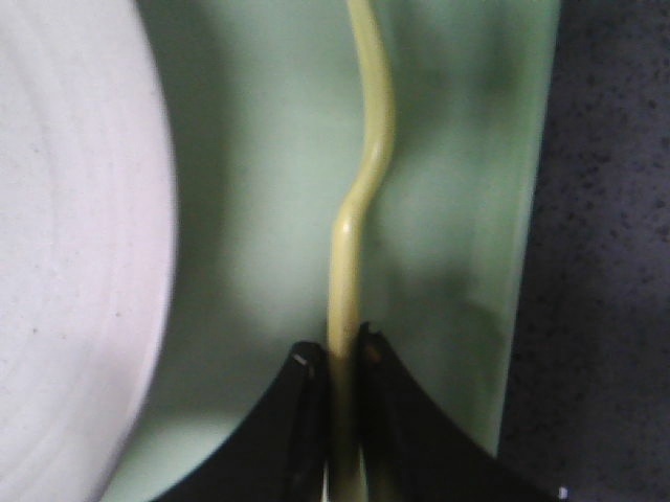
Right or left: which way to slide the gripper toward the plate at (87, 204)? Answer: left
How far above or below the gripper's pointing line does the plate at (87, 204) sit in the in-hand camera? Use cm. No need to be exact. Answer: 3 centimetres up
